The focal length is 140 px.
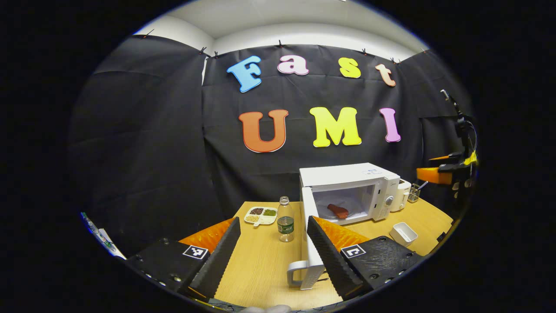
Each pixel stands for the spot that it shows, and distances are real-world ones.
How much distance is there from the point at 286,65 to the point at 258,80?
242 mm

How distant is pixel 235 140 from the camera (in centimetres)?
81.7

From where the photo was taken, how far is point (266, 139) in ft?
2.716

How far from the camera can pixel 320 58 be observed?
29.49 inches

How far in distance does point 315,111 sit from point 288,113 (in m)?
0.176

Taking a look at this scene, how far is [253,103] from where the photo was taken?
2.662 ft

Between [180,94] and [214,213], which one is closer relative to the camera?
[180,94]

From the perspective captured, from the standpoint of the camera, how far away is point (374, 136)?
2.566 ft

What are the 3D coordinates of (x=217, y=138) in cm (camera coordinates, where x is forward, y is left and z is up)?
(79.9, 36.9, 14.4)

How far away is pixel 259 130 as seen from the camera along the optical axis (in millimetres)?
822

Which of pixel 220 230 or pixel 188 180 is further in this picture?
pixel 188 180

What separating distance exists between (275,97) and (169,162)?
0.753 metres

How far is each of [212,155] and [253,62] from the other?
809 millimetres

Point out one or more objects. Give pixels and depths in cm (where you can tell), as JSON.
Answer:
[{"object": "door", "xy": [312, 255]}, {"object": "handle", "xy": [295, 274]}, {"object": "microwave", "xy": [347, 191]}, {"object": "table", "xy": [256, 265]}, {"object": "food", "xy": [338, 211], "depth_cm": 52.0}, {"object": "bottle", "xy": [285, 219], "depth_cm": 40.8}]

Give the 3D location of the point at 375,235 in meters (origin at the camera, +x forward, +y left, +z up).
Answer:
(0.357, -0.385, -0.340)

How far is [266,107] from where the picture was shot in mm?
816

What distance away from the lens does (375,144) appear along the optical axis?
78.4cm

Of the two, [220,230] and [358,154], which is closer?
[220,230]
